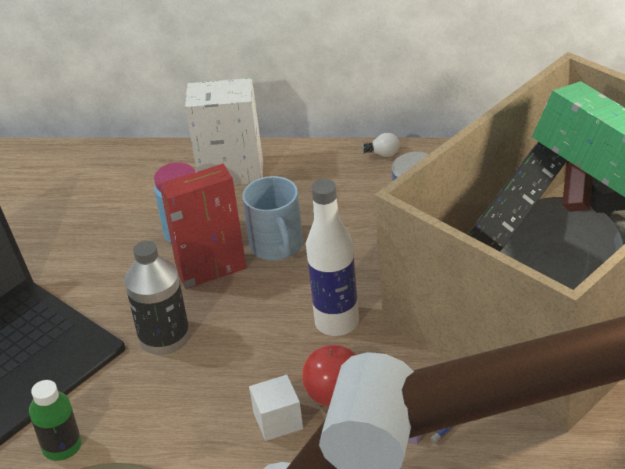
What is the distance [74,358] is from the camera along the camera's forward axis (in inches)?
68.98

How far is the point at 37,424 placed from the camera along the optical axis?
5.237ft

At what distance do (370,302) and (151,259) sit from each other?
0.32 m

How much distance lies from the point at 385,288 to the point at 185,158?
50.7cm

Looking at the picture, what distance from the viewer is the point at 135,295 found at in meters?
1.70

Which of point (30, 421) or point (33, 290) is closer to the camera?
point (30, 421)

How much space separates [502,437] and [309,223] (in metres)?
0.49

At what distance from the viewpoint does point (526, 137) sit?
1.82m

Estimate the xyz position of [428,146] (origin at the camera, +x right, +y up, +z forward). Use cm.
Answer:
(18.1, 13.7, 205.9)

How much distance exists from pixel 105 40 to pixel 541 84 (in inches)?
27.76

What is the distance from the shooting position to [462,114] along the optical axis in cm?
209.6

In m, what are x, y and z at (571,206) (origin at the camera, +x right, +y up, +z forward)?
(0.335, 0.036, 1.709)

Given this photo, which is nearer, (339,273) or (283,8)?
(339,273)

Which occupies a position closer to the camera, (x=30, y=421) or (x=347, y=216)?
(x=30, y=421)

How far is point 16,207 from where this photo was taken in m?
2.03

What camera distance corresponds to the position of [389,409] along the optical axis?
123.5 centimetres

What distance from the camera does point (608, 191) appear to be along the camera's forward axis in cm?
171.6

